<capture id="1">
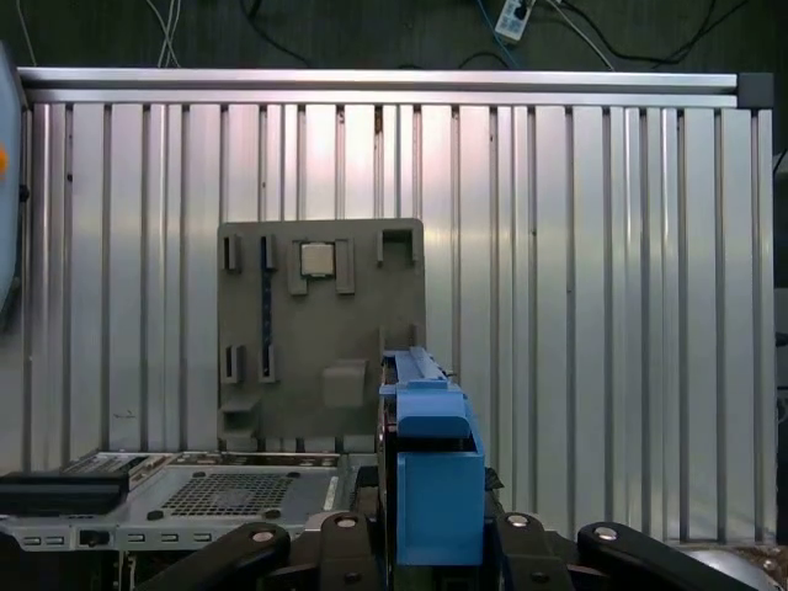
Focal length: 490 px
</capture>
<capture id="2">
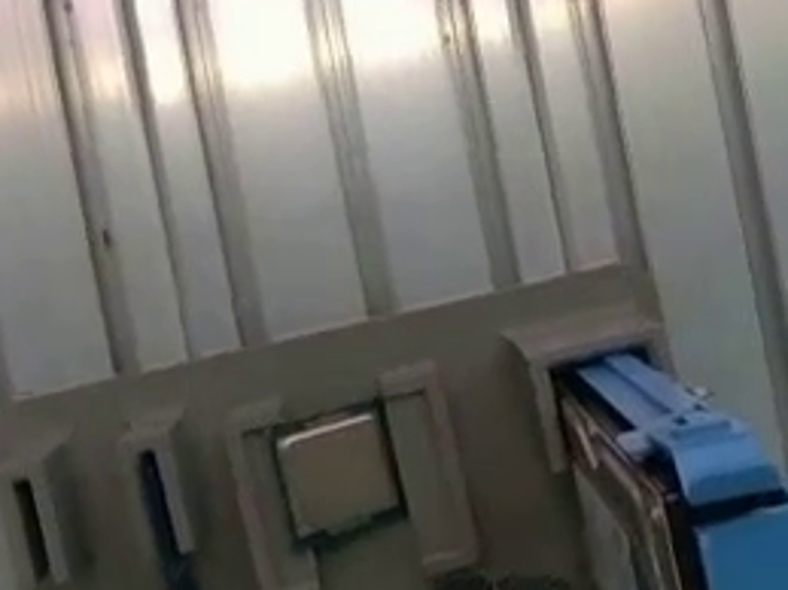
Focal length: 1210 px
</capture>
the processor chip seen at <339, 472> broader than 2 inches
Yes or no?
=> No.
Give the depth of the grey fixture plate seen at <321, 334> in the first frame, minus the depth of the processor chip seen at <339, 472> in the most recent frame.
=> 5.4 inches.
